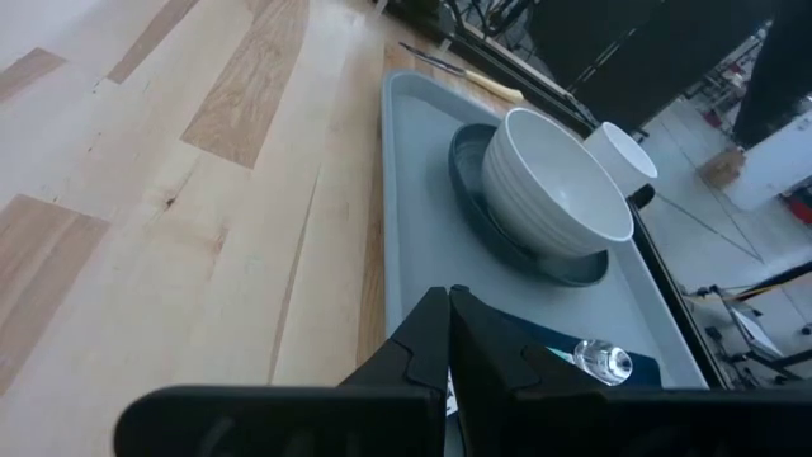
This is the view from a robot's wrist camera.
Prompt: Fingertips to the white cup: how far?
a: 9 in
b: 17 in
Response: b

Prompt: The dark teal plate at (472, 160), relative to the gripper: left side or right side?
a: left
b: right
Response: b

Prompt: At what distance from the camera does the dark teal plate appear?
a: 16 in
b: 8 in
Response: a

